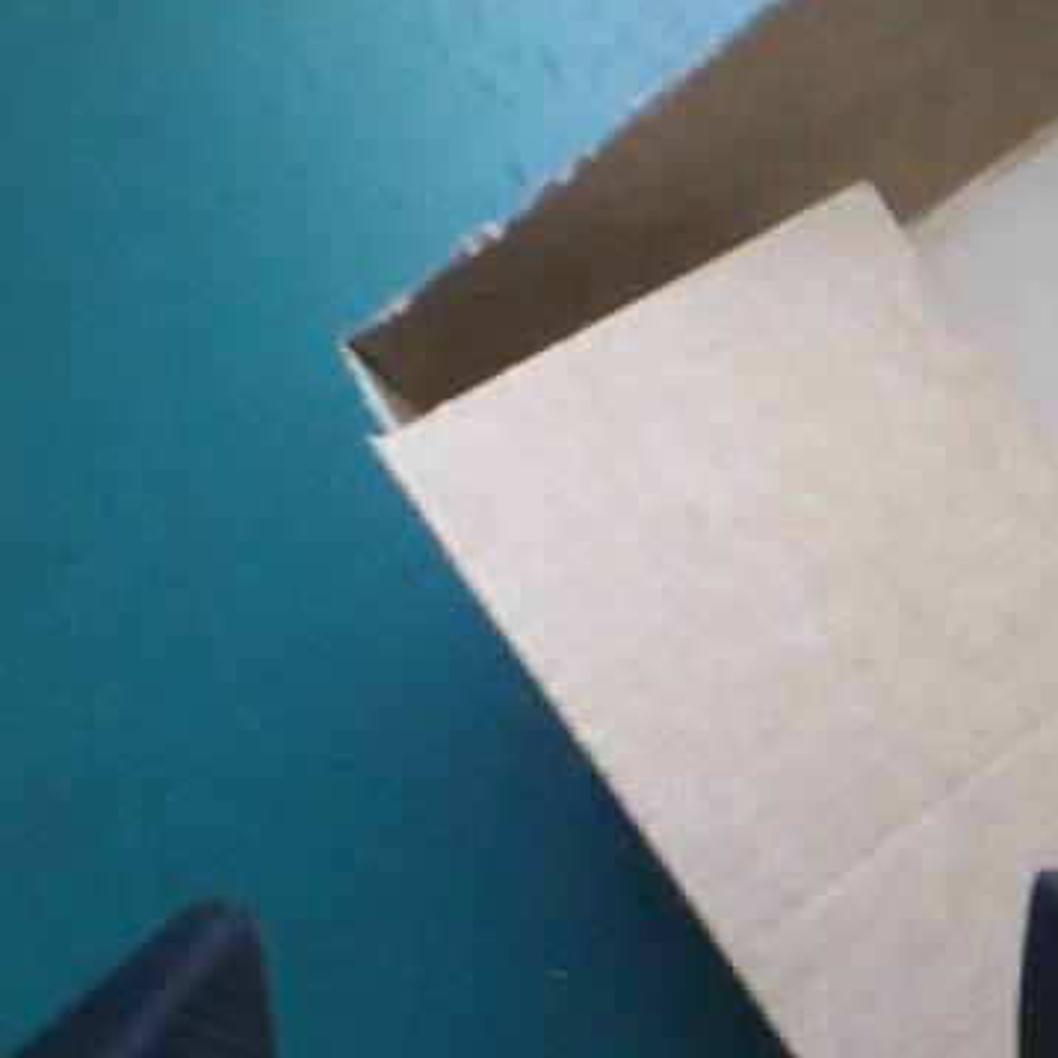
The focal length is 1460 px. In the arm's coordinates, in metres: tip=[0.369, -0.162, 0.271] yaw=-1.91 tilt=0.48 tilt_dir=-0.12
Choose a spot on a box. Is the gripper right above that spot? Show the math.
Box: pixel (1003, 447)
Spot straight below the gripper: (711, 898)
Gap right in the picture ≈ 0.048 m
Gap up in the picture ≈ 0.069 m
Picture right, in the arm's axes = (cos(yaw), sin(yaw)) = (cos(-1.91), sin(-1.91)) = (-0.333, -0.943)
Picture up, in the arm's axes = (-sin(yaw), cos(yaw)) = (0.943, -0.333)
Move = gap right × picture right + gap up × picture up = 0.048 × (-0.333, -0.943) + 0.069 × (0.943, -0.333) = (0.049, -0.068) m
Goal = tip + move = (0.369, -0.162) + (0.049, -0.068) = (0.418, -0.230) m
Distance to move = √(0.049² + (-0.068)²) = 0.084 m
Lined up (within 0.02 m)? 0.084 ≥ 0.02, so no
